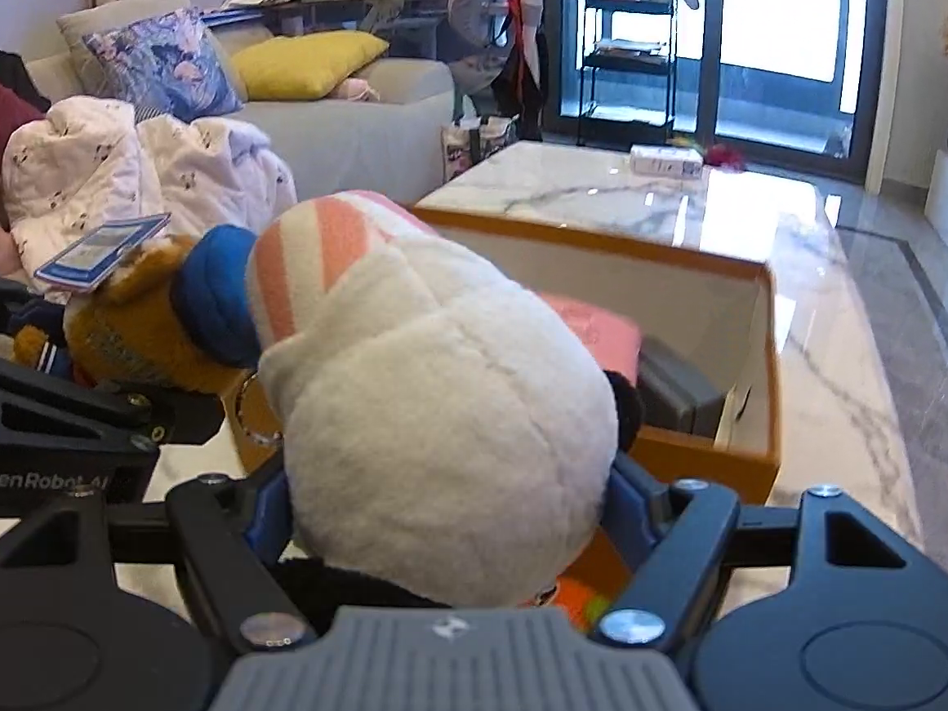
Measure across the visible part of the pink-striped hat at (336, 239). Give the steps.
Actual size: about 3.8 cm
Opposite edges: (251, 302), (390, 201)
Size in pixels = sqrt((390 - 251)^2 + (302 - 201)^2) = 172 px
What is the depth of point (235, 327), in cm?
16.8
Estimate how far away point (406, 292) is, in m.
0.11
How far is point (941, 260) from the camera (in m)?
1.68
